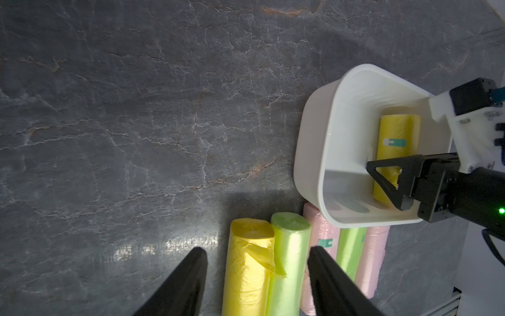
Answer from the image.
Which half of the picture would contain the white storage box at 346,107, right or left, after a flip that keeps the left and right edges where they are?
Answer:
right
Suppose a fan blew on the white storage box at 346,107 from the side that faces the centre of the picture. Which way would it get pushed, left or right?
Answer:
right
